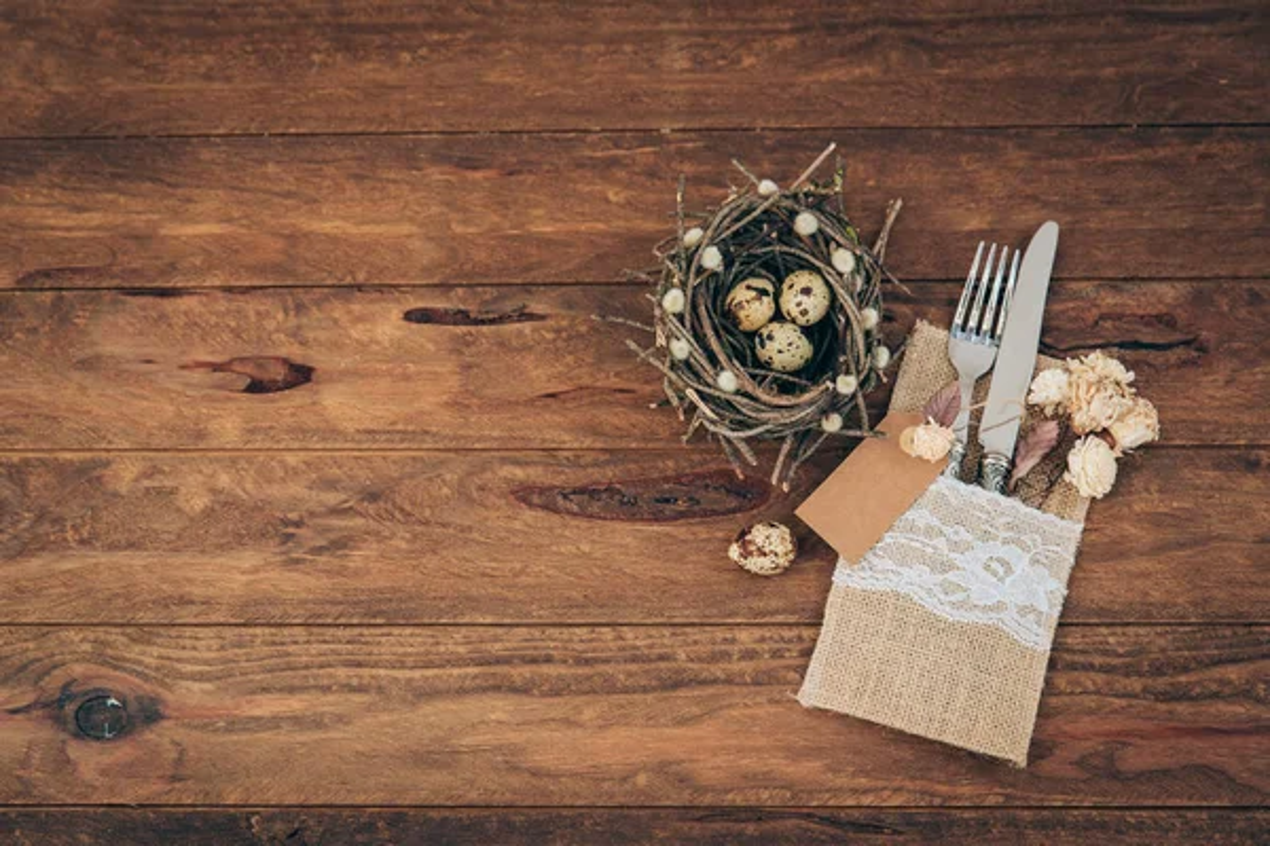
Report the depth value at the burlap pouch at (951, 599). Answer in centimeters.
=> ~80.3 cm.
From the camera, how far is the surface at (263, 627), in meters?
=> ~0.839 m.
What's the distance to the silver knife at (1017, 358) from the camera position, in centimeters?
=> ~81.3 cm.
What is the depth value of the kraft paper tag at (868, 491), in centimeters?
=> ~80.9 cm.
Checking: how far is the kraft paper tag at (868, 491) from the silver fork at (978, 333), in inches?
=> ~3.9 in.
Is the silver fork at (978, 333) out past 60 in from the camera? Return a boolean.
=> False
